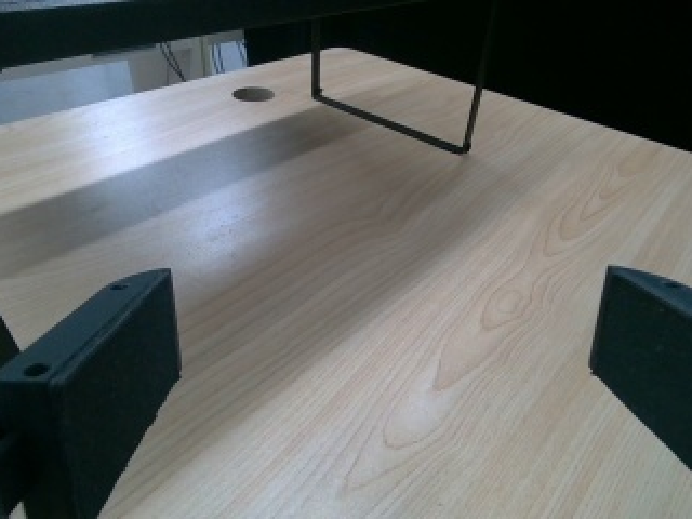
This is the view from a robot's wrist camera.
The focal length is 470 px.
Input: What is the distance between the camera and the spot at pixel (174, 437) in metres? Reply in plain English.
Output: Maybe 0.20 m.
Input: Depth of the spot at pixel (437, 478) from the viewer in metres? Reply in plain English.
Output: The depth is 0.19 m.
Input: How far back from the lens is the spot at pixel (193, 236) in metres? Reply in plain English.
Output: About 0.31 m.
